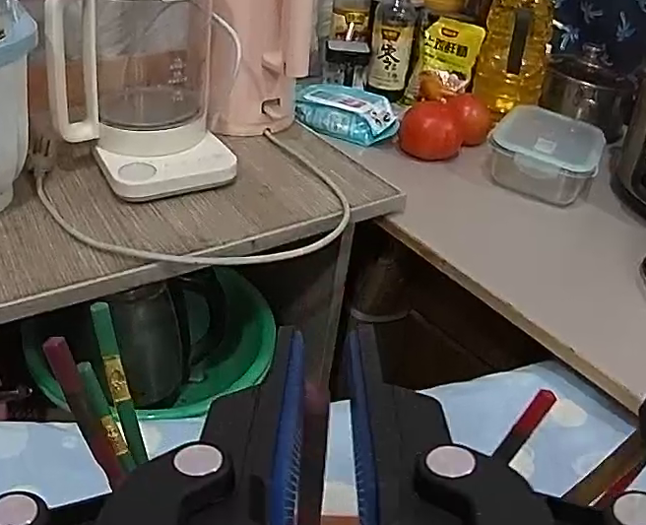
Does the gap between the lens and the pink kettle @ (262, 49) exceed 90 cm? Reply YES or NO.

NO

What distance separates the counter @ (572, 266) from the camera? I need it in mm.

Around 643 mm

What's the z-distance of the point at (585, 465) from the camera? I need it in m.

Around 0.457 m

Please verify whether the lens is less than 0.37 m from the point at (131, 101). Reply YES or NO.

NO

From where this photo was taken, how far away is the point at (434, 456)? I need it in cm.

Around 8.1 cm

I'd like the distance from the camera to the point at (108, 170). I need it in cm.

Around 60.2 cm

